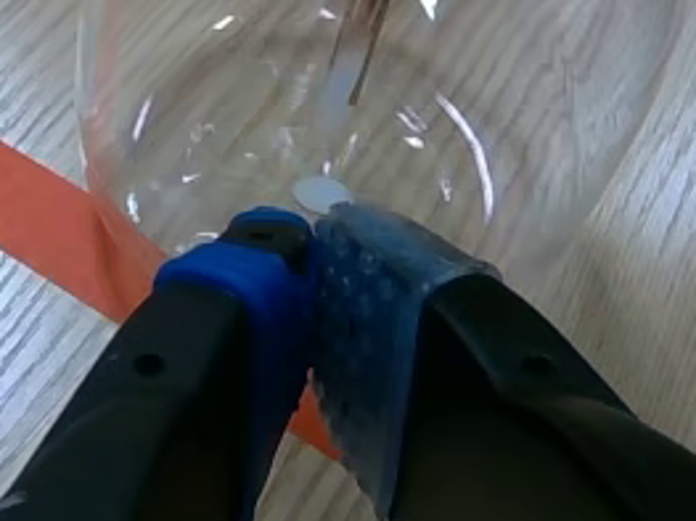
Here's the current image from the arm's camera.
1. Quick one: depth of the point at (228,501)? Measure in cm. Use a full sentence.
From the viewpoint of this photo, the point at (228,501) is 10.8 cm away.
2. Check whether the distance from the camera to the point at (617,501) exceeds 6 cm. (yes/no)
Yes
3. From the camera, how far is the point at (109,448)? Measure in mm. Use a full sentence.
From the viewpoint of this photo, the point at (109,448) is 79 mm away.
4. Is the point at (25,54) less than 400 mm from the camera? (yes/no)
Yes
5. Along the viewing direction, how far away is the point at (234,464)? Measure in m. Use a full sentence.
Relative to the camera, the point at (234,464) sits at a depth of 0.108 m.
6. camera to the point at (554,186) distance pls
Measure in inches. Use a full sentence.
In this image, the depth of the point at (554,186) is roughly 8.8 in.
